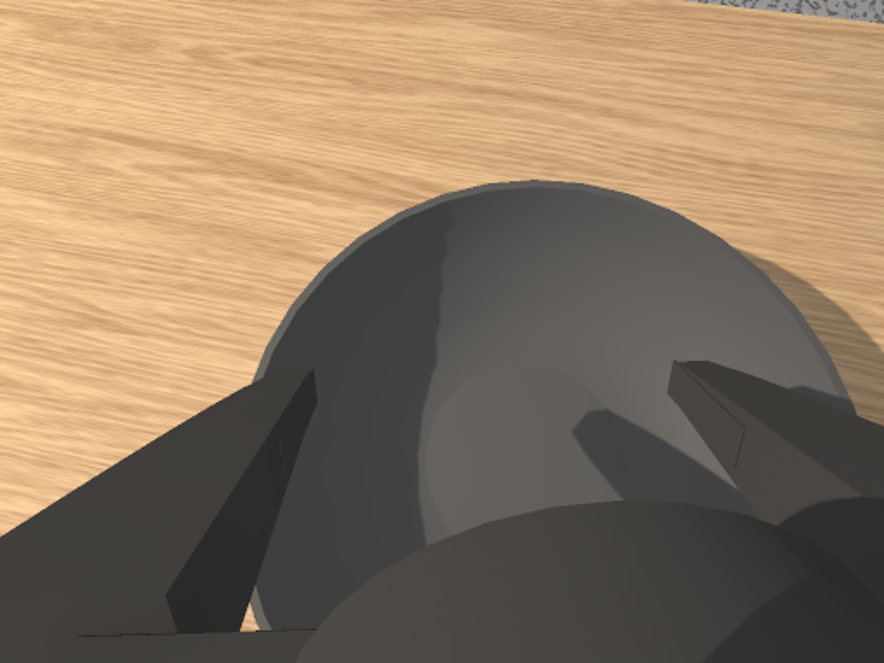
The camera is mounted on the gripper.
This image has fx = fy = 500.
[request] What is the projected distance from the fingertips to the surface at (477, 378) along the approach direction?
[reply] 72 millimeters ahead.
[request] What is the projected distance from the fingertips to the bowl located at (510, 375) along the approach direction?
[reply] 72 millimeters ahead.
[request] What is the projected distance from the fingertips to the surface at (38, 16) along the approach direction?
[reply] 224 millimeters ahead.
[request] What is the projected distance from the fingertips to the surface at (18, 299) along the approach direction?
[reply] 115 millimeters ahead.
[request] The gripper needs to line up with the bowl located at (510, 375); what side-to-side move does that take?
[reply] Should be 17 millimeters to the right.
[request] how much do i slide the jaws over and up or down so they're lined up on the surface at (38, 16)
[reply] Shift it 238 millimeters to the left and 118 millimeters up.
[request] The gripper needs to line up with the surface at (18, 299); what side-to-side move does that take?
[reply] For the surface at (18, 299): 212 millimeters to the left.
